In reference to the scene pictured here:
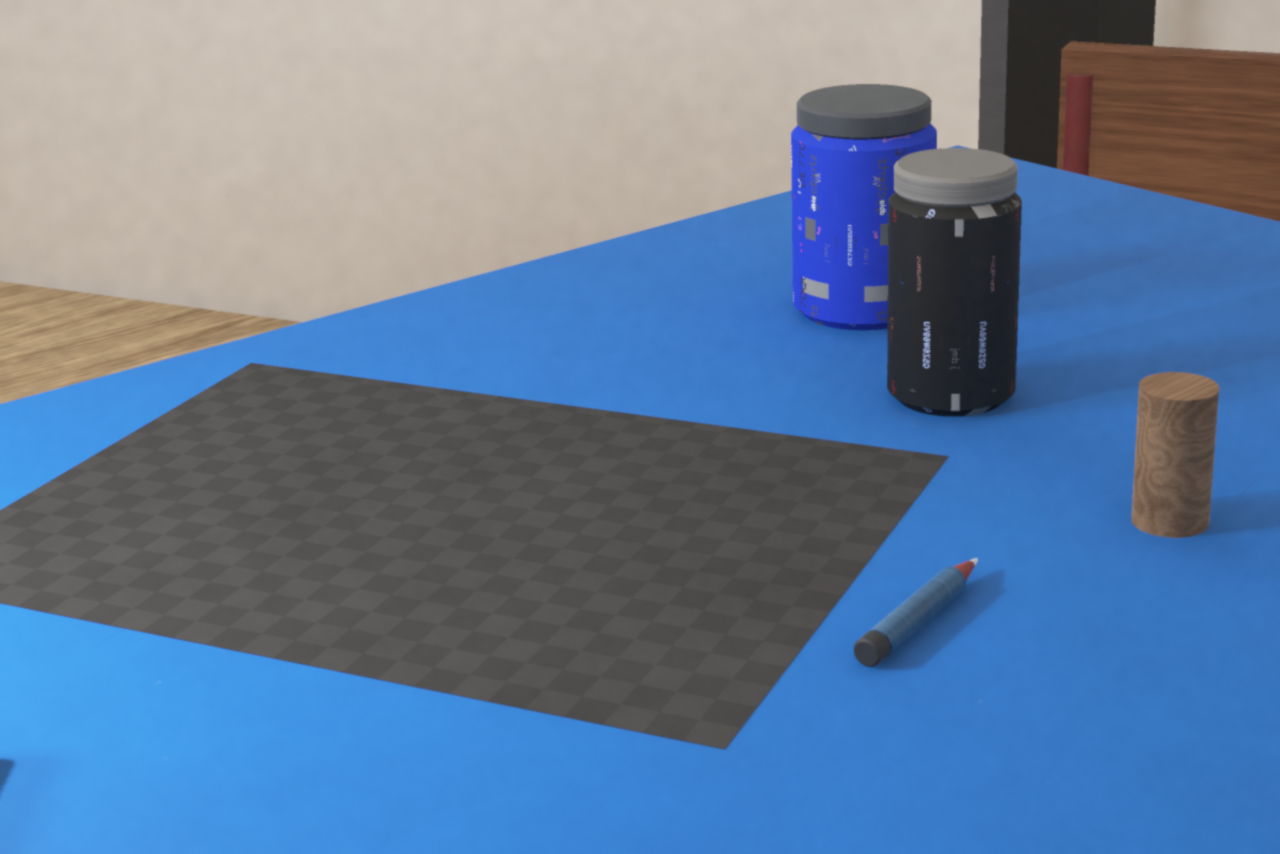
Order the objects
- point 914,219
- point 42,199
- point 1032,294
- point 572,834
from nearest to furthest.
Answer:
1. point 572,834
2. point 914,219
3. point 1032,294
4. point 42,199

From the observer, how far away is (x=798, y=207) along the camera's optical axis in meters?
1.189

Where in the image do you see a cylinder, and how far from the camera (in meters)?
(1174, 454), 0.909 meters

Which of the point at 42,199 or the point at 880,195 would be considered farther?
the point at 42,199

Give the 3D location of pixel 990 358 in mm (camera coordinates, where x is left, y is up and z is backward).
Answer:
(-181, 35, -1053)

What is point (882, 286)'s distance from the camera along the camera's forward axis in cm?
117.9

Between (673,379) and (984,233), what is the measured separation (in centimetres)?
20.2

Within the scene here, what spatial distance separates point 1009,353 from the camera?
3.484ft

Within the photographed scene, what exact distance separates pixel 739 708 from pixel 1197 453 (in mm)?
257

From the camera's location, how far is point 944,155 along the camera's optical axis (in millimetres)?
1058

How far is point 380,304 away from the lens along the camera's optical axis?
1.274 metres

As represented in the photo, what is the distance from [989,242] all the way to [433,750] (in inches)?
16.40

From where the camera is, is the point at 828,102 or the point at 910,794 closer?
the point at 910,794

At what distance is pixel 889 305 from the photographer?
3.508 ft

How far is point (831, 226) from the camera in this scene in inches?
46.11

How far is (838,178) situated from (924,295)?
0.465 feet

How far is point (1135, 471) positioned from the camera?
930mm

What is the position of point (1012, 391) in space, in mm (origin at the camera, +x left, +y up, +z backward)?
(-196, 19, -1075)
